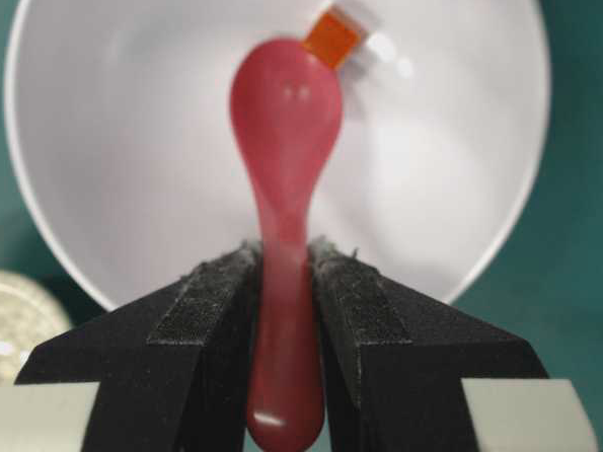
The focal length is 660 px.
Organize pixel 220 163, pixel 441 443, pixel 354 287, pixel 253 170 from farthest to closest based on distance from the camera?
pixel 220 163
pixel 253 170
pixel 354 287
pixel 441 443

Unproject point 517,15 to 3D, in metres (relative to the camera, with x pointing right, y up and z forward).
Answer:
(0.060, 0.058, 0.184)

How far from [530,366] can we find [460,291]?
0.379 ft

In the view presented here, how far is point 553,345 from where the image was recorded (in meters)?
0.266

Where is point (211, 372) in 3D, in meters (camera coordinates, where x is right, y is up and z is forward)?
(-0.013, -0.020, 0.092)

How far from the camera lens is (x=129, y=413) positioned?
7.5 centimetres

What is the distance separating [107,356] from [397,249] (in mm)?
146

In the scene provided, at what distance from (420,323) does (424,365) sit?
0.015 m

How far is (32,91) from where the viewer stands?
0.641 ft

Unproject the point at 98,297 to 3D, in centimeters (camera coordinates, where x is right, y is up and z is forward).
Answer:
(-6.2, -2.2, 19.9)

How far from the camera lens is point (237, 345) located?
0.116m

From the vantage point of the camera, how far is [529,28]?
7.16 inches

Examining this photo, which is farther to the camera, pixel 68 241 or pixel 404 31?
pixel 404 31

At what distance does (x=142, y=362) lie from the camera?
0.080 m

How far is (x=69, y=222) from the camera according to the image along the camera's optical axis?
0.203m

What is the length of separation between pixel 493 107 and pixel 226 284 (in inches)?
4.74

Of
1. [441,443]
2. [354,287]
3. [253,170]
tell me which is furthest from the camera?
[253,170]

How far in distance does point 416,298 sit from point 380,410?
35mm

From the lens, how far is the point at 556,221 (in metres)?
0.257

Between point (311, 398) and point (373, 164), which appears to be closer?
point (311, 398)

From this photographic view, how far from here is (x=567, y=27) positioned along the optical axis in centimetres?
24.3

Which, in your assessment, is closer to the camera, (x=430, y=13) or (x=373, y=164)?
(x=430, y=13)

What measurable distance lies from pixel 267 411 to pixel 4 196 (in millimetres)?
192
